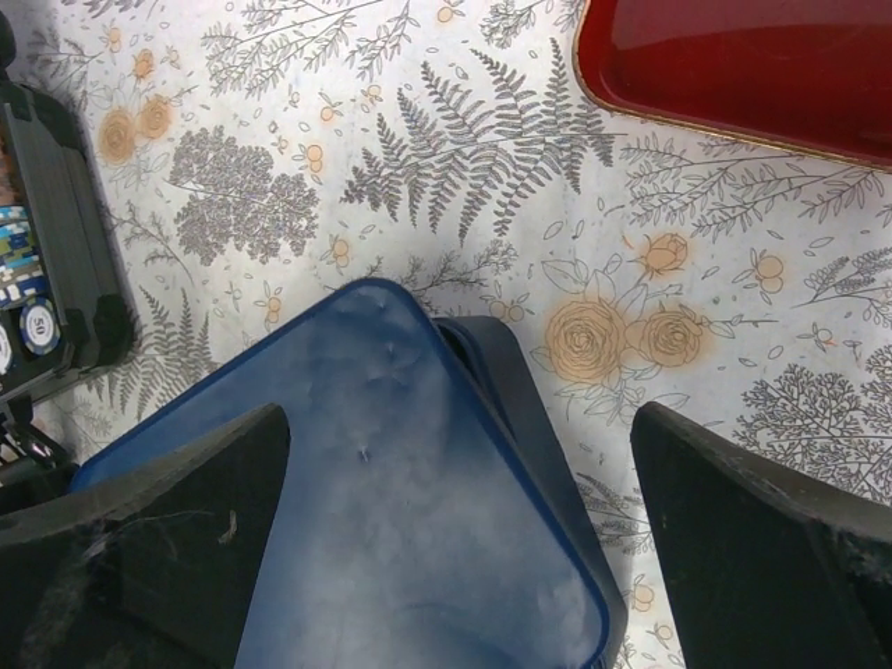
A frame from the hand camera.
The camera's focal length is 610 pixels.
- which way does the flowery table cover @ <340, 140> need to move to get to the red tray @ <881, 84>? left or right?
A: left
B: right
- B
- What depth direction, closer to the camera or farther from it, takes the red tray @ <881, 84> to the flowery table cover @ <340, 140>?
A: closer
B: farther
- B
